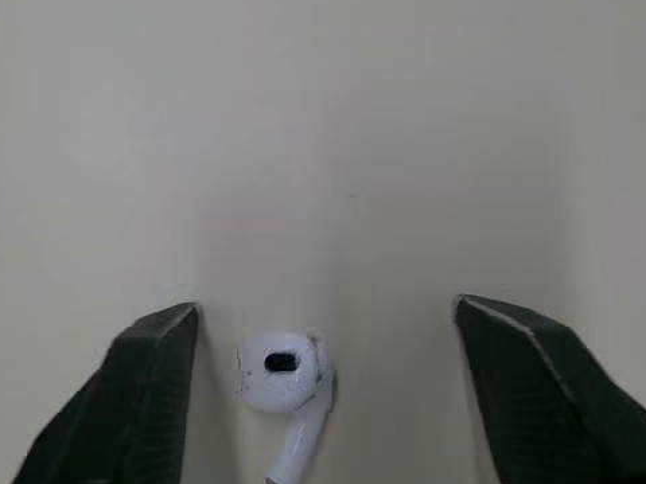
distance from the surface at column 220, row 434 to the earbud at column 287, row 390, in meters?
0.018 m
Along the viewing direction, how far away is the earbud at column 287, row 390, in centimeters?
9.6 cm
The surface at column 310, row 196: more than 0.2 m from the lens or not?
No
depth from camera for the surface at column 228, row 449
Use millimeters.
101 mm
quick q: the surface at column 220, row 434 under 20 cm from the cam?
Yes
